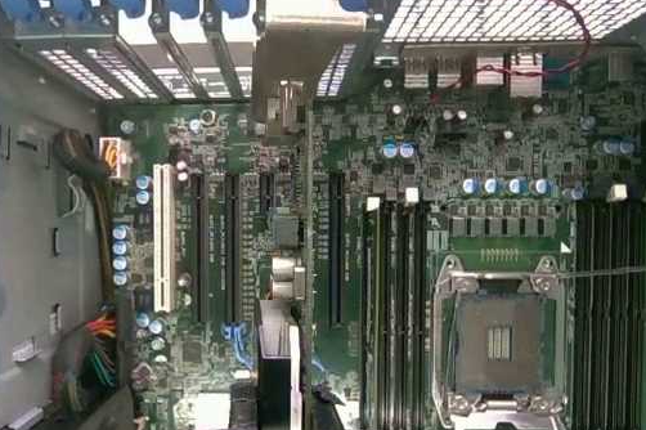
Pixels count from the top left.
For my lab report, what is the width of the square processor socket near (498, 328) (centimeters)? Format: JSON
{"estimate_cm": 5}
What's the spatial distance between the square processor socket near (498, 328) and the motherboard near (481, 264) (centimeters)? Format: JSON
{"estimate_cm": 4}
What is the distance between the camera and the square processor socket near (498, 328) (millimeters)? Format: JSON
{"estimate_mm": 296}
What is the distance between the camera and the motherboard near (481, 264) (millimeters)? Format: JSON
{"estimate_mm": 297}
